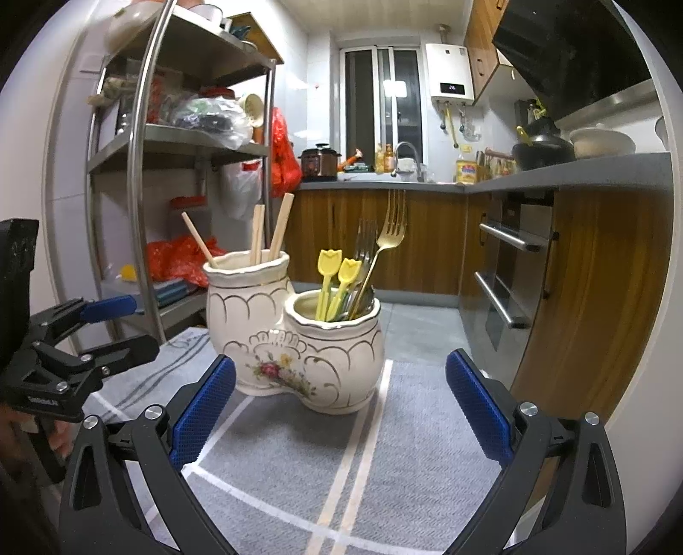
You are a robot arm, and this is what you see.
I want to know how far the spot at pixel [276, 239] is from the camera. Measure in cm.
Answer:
about 26.4 cm
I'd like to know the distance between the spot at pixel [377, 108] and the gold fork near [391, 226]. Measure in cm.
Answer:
about 230.5 cm
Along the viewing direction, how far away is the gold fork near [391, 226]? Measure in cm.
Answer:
about 25.6 cm
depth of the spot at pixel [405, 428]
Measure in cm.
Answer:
about 20.2 cm
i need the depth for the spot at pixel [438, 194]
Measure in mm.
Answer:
about 1459 mm
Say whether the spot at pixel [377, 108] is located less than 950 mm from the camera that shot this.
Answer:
no
